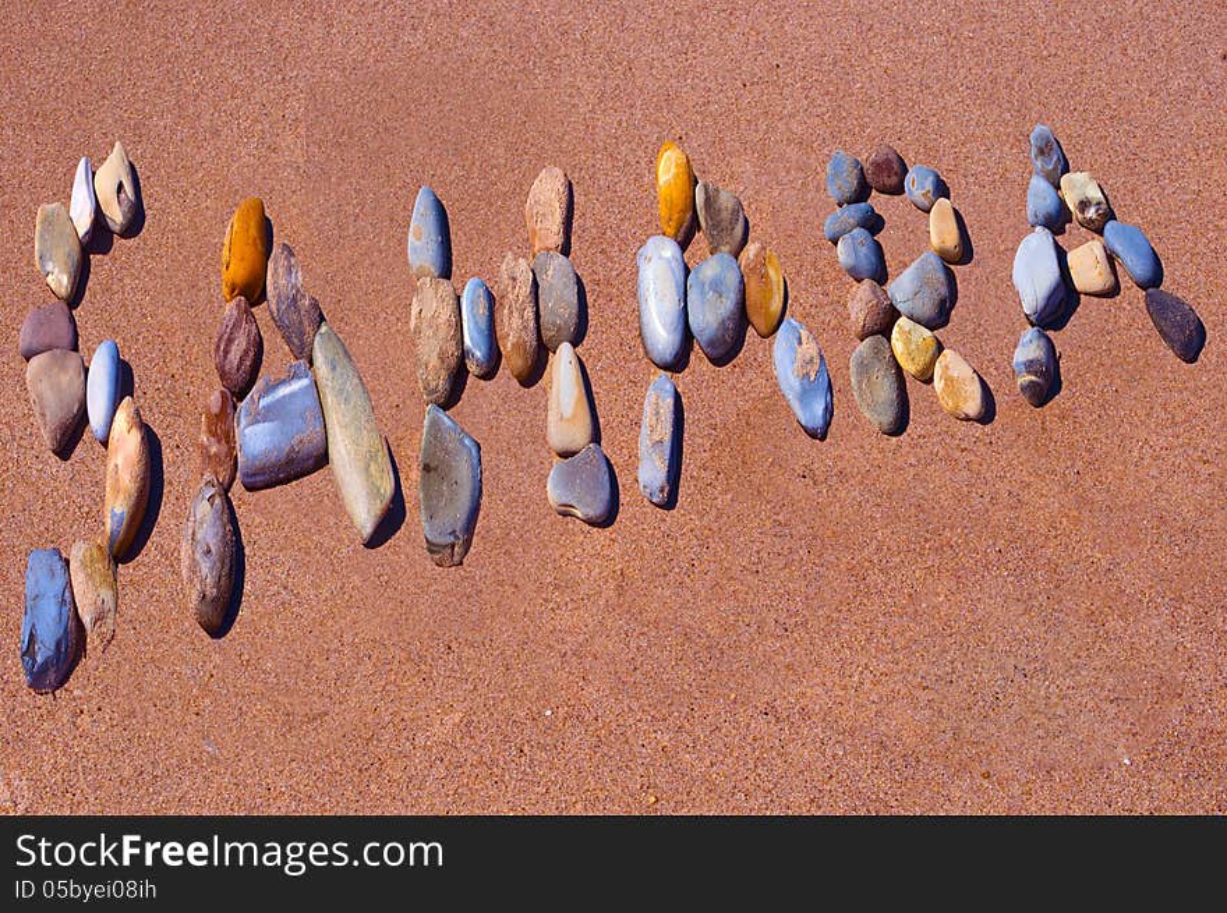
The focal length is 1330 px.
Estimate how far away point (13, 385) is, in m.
0.51
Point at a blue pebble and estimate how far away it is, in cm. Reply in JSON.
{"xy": [49, 622], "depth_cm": 48.1}
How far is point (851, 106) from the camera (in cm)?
54.5
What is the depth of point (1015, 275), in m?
0.52
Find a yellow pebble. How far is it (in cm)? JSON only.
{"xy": [246, 251], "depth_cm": 51.8}
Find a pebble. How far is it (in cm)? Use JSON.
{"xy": [352, 434], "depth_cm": 49.8}
